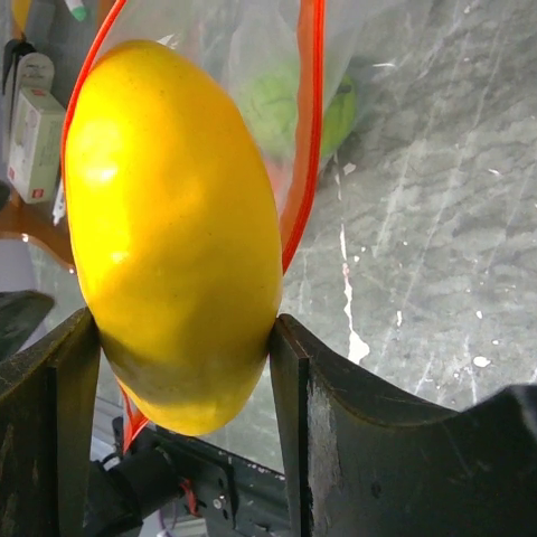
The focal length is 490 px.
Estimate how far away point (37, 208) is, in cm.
58.5
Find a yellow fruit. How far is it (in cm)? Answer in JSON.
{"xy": [169, 198], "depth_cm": 9.9}
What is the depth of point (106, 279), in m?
0.107
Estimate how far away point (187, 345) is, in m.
0.114
